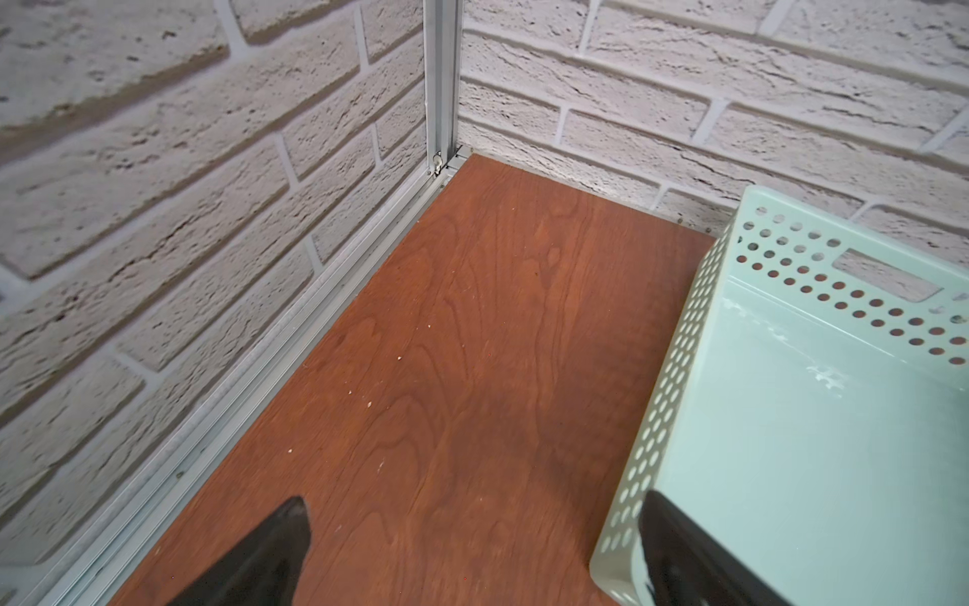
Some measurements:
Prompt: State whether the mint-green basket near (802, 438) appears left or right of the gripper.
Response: Right

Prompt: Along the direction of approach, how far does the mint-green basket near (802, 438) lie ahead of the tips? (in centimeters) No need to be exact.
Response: About 13 cm

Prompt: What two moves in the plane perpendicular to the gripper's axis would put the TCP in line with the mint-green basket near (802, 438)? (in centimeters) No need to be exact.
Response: Right by 25 cm and down by 11 cm

